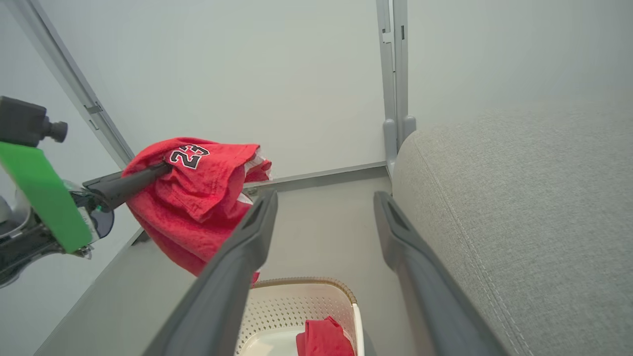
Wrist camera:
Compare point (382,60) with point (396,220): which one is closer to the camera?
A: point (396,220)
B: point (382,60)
A
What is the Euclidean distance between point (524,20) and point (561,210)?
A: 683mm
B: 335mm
A
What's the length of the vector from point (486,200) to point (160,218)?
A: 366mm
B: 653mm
A
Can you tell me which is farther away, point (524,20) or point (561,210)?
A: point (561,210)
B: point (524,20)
B
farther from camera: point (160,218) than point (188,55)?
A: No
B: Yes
A
